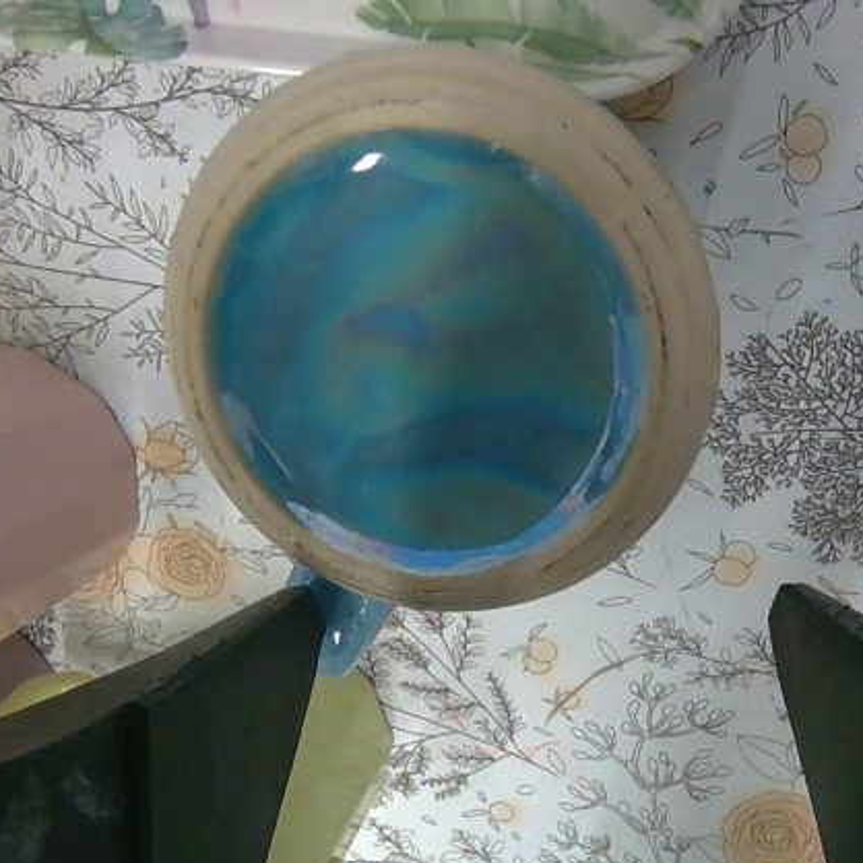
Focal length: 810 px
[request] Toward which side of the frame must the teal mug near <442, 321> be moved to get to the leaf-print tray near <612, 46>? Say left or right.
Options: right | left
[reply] right
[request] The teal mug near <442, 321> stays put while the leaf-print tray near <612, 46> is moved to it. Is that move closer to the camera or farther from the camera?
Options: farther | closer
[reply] closer
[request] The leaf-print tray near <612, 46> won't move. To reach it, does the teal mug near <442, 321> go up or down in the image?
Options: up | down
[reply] up
